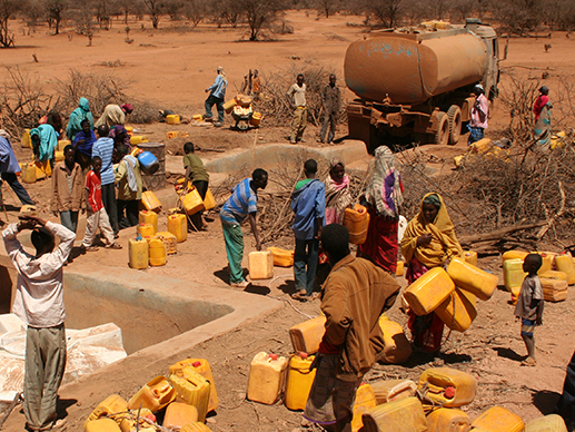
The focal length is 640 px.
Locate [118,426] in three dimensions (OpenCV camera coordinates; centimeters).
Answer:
(-110, 137, 414)

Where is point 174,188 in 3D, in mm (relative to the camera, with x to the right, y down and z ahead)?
(-1990, -478, 11190)

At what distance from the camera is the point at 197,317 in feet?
21.5

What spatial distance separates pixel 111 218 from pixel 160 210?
1231 mm

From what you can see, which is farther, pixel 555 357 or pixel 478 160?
pixel 478 160

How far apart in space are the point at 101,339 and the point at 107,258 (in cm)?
220

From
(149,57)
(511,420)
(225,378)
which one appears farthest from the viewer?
(149,57)

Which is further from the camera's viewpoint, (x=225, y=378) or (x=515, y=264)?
(x=515, y=264)

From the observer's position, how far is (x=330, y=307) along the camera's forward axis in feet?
10.9

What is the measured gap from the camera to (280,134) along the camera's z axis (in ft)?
51.5

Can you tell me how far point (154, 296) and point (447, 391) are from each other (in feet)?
11.2

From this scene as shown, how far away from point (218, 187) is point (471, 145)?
15.5 feet

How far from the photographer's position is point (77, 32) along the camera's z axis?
42.2 meters

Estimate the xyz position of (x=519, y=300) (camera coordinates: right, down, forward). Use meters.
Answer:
(1.94, 0.70, 5.39)

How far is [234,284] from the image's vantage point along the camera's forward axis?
7.62 meters

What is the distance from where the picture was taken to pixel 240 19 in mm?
49675

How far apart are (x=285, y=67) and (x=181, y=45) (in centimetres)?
1169

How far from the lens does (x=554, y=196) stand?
9.65 m

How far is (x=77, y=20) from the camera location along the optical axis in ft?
147

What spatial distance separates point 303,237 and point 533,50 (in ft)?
99.2

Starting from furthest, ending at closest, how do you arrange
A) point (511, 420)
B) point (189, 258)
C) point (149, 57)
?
1. point (149, 57)
2. point (189, 258)
3. point (511, 420)

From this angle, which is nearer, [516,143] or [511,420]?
[511,420]

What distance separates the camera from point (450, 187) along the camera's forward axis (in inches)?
408
